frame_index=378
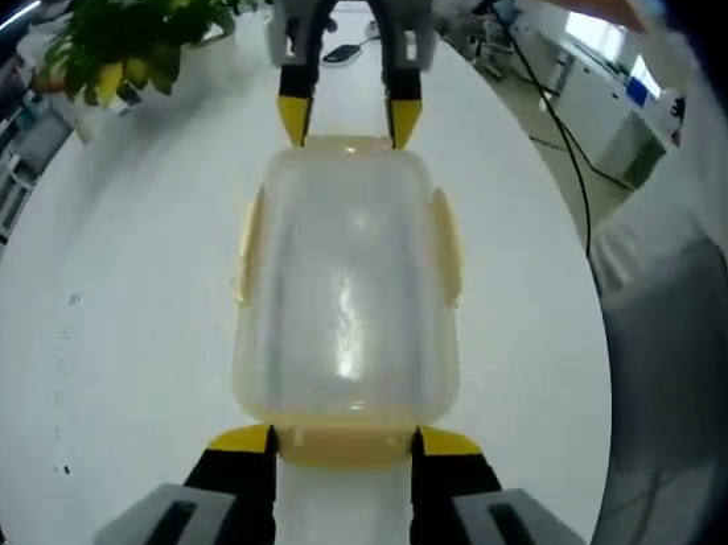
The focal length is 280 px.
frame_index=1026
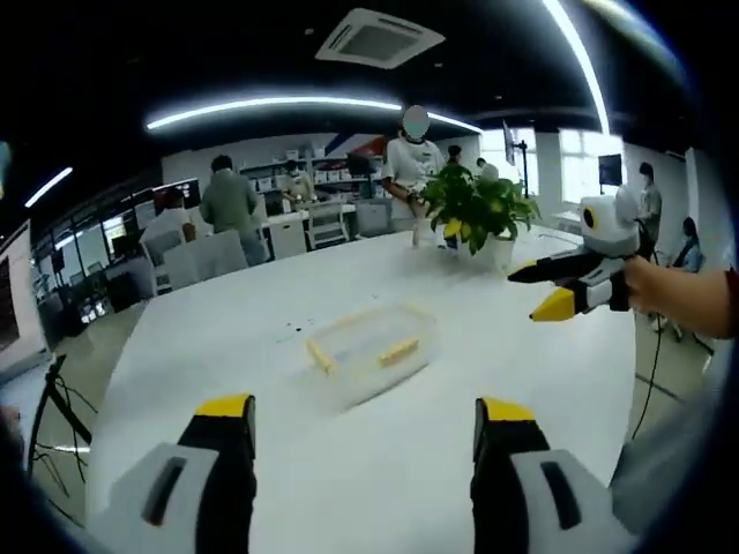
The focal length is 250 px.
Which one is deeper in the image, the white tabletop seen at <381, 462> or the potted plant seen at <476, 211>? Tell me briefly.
The potted plant.
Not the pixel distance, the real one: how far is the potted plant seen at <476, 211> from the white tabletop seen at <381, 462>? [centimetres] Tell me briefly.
About 63.2 cm apart.
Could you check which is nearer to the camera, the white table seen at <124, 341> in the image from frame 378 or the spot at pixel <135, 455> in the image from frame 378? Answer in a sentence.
The spot at pixel <135, 455> in the image from frame 378 is in front.
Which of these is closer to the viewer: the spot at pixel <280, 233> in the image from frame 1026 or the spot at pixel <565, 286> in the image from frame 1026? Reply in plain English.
Should be the spot at pixel <565, 286> in the image from frame 1026.
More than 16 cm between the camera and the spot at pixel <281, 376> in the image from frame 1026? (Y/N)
Y
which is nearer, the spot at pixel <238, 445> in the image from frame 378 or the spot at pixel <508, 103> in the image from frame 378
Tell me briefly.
the spot at pixel <238, 445> in the image from frame 378
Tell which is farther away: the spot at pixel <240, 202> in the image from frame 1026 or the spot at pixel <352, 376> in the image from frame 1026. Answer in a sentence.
The spot at pixel <240, 202> in the image from frame 1026, it's more distant.
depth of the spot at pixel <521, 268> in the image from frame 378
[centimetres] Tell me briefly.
Around 23.2 cm.
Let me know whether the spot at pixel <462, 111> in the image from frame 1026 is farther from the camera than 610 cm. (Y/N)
N
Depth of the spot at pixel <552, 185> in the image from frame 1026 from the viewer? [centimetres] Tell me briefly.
366.9 cm, roughly.
